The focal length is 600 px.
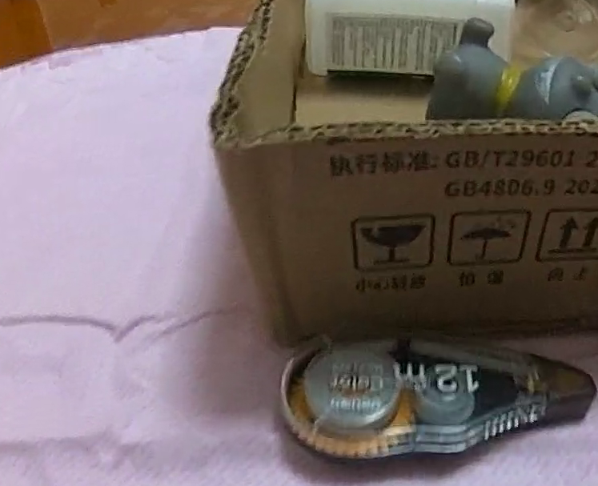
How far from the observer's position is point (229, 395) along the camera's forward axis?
168 millimetres

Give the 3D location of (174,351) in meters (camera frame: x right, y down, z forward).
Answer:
(-0.039, 0.033, 0.181)

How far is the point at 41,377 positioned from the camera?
0.18 metres

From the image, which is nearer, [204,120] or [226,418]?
[226,418]

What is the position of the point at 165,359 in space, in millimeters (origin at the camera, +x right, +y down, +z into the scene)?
(-42, 35, 179)

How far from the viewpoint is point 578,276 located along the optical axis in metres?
0.15

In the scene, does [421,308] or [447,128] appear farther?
[421,308]

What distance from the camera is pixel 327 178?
0.13 meters

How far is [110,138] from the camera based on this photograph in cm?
27.3

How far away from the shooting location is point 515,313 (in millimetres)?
163

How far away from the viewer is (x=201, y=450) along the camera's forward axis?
0.16 metres

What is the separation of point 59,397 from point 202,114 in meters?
0.15

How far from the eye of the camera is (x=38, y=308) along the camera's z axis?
0.666 feet

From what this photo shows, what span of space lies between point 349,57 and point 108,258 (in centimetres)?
12.0

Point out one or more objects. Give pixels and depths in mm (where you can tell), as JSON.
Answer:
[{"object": "white rectangular plastic container", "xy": [399, 19], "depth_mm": 219}, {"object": "pink cloth", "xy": [39, 303], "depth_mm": 205}, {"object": "transparent teardrop-shaped correction tape dispenser", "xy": [431, 396]}, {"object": "cardboard box", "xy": [559, 240], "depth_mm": 142}, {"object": "smooth grey figurine", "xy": [520, 88], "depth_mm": 181}]

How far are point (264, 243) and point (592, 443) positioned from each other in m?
0.10

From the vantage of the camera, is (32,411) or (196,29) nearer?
(32,411)

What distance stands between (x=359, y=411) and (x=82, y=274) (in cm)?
12.0
